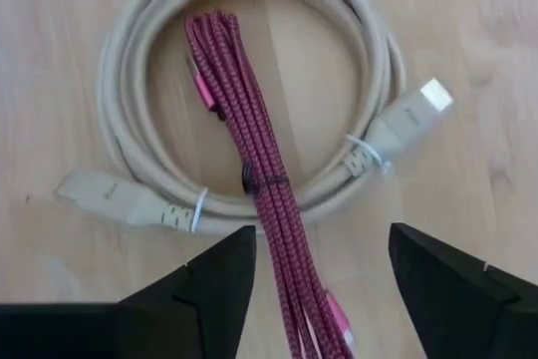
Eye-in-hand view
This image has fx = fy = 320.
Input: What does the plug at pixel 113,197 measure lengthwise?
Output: Around 5.6 cm.
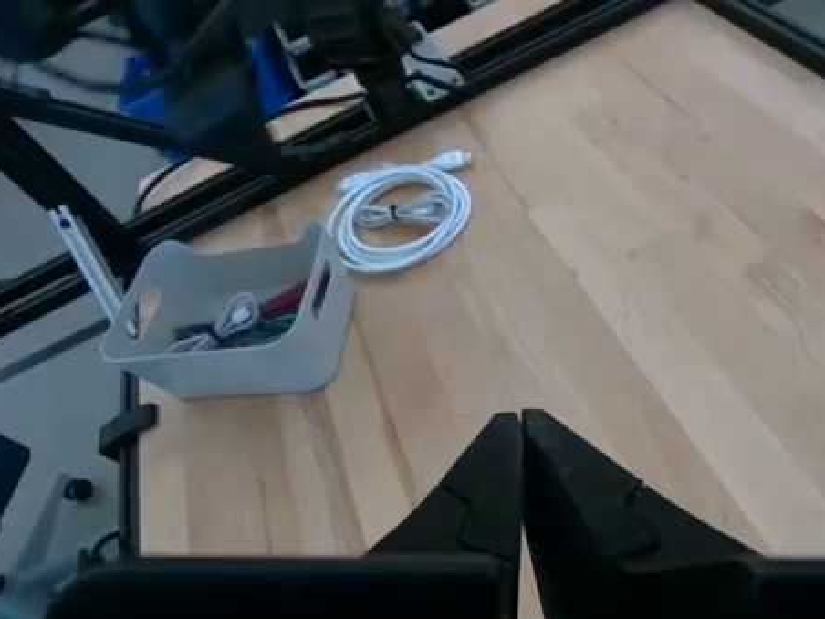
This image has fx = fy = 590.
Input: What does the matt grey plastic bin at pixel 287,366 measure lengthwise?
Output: Around 21.6 cm.
